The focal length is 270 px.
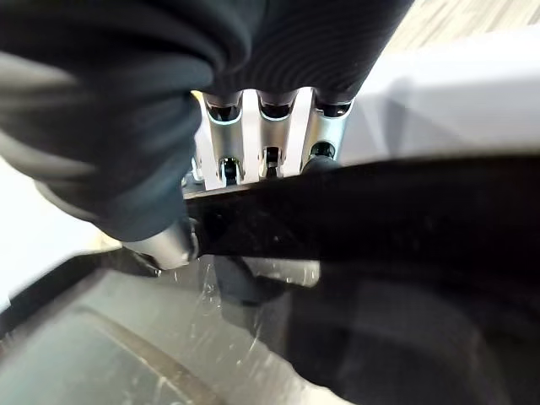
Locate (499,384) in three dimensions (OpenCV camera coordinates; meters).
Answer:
(0.075, 0.052, 0.080)

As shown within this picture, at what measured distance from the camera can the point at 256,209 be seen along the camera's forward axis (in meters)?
0.119

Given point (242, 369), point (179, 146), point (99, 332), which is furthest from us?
point (99, 332)

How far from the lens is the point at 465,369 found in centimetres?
8.6

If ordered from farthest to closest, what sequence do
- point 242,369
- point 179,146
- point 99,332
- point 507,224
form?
point 99,332 > point 242,369 > point 507,224 > point 179,146

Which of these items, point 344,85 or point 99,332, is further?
point 99,332

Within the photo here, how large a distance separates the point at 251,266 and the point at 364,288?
2.17 inches

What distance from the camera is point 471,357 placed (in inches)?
3.45

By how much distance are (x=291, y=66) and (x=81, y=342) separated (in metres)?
0.180

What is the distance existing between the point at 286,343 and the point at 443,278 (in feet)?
0.227

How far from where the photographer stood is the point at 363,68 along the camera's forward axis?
80 millimetres

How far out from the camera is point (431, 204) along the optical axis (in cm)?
9.3

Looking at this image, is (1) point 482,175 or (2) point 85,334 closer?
(1) point 482,175

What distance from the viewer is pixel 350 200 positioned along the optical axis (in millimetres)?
101

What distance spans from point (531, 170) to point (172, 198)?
10.4 cm

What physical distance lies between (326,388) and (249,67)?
110mm

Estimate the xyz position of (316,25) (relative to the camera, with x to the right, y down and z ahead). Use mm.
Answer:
(14, -43, 60)

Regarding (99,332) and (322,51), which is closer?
(322,51)

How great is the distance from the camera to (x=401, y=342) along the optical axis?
9.7 cm

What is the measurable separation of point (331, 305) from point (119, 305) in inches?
5.14

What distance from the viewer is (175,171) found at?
7.0 centimetres

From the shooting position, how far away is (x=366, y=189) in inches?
3.79

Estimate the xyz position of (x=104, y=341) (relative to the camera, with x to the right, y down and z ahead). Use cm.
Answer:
(-8.5, 7.0, 14.7)
